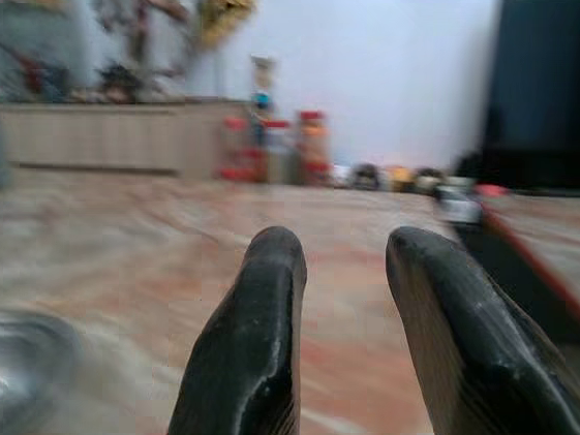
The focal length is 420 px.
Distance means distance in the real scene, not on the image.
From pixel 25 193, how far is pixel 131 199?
0.791ft

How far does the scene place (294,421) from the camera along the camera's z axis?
6.1cm

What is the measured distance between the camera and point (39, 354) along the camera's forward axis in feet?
0.884

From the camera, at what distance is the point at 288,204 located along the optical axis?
812 mm

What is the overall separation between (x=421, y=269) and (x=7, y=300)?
45.9cm

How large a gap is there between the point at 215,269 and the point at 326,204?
1.249 feet

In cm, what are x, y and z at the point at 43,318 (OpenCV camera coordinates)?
(-17.6, 7.2, 30.1)

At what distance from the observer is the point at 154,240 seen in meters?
0.575

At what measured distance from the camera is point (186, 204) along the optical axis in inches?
31.66

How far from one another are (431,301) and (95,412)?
25.7cm

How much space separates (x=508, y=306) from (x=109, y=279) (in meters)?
0.457

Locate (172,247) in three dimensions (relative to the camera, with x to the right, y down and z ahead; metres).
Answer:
(-0.153, 0.039, 0.545)

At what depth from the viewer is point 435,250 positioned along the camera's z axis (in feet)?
0.257

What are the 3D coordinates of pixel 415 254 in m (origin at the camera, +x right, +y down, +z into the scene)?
(0.024, 0.007, 0.080)

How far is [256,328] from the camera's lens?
2.40 inches

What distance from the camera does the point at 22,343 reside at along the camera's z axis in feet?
0.874

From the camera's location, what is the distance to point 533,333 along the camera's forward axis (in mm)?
61

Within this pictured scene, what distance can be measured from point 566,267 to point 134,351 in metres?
0.466
